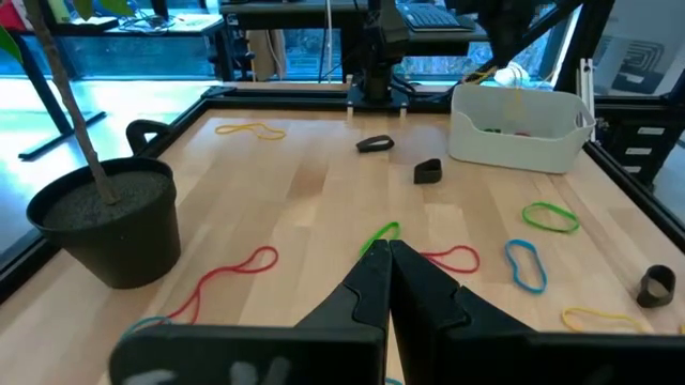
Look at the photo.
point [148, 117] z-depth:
284.5 centimetres.
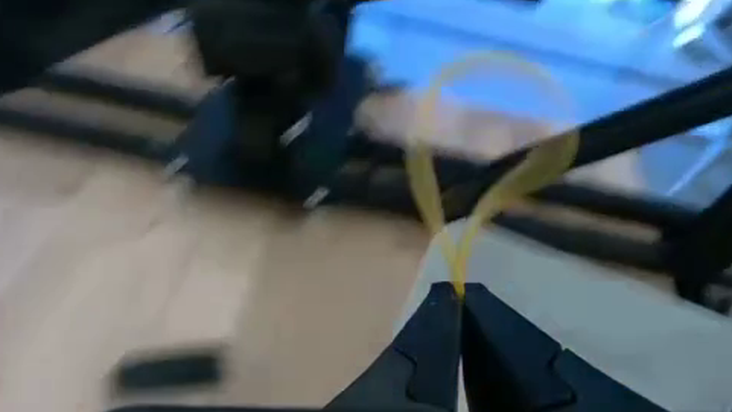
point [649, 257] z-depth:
39.1 centimetres.
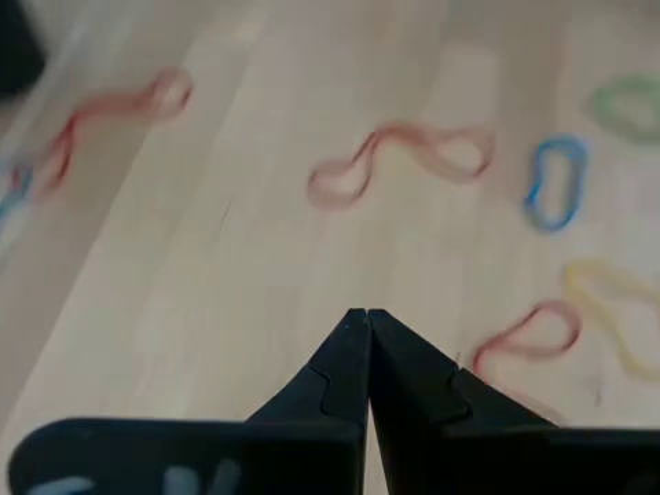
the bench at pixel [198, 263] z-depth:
28.0 centimetres.
